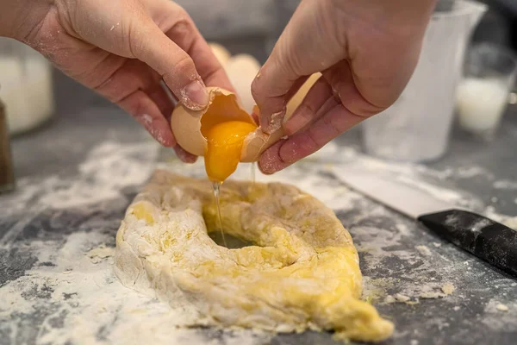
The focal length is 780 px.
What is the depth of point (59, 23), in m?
0.610
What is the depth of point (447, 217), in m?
0.631
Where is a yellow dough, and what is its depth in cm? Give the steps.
Location: (255, 273)
Edges: (123, 222), (392, 325)
Span in the image = sqrt((392 - 123)^2 + (325 - 222)^2) = 288 px
Physical span: about 21.0 cm
Distance = focal length * physical span / span in the image = 780 * 21.0 / 288 = 56.9 cm
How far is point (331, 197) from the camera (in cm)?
71.6
